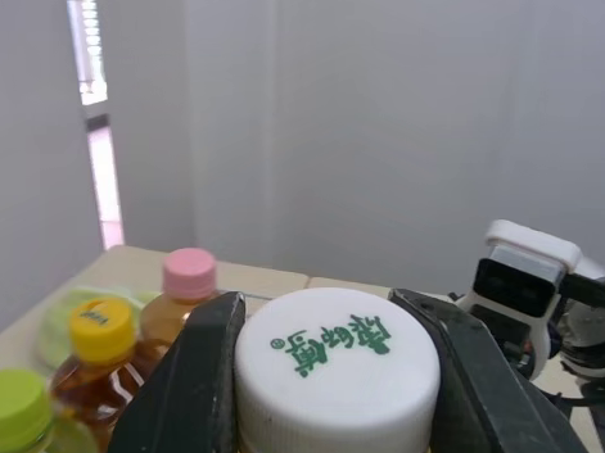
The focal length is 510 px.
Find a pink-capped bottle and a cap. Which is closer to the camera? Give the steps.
Pink-capped bottle: at (188, 266), depth ≈ 28.4 cm
Cap: at (339, 368), depth ≈ 7.3 cm
Comparison: 7.3 < 28.4
Answer: cap
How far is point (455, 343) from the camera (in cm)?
7.5
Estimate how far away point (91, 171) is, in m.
0.914
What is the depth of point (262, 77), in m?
1.042
